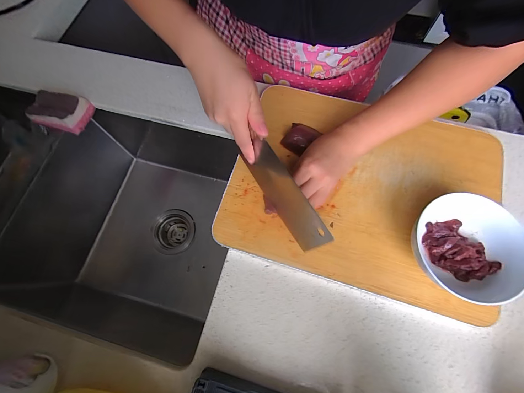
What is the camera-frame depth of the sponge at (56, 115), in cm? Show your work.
Edges: (31, 104), (89, 120)
Physical size across the view: about 11.3 cm
Size in pixels = sqrt((89 - 31)^2 + (120 - 104)^2) = 60 px
Focal length: about 240 px
Depth = focal length * physical size / size in pixels = 240 * 11.3 / 60 = 45.2 cm
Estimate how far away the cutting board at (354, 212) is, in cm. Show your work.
Edges: (213, 221), (500, 313)
Physical size across the view: about 45.8 cm
Size in pixels = sqrt((500 - 213)^2 + (313 - 221)^2) = 301 px
Depth = focal length * physical size / size in pixels = 240 * 45.8 / 301 = 36.5 cm
